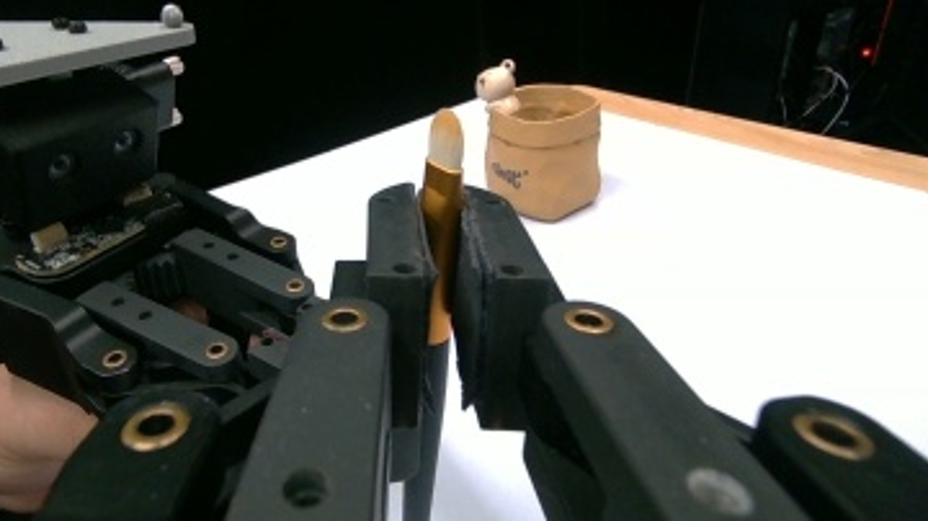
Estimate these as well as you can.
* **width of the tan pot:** 0.076 m
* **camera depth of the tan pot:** 0.372 m
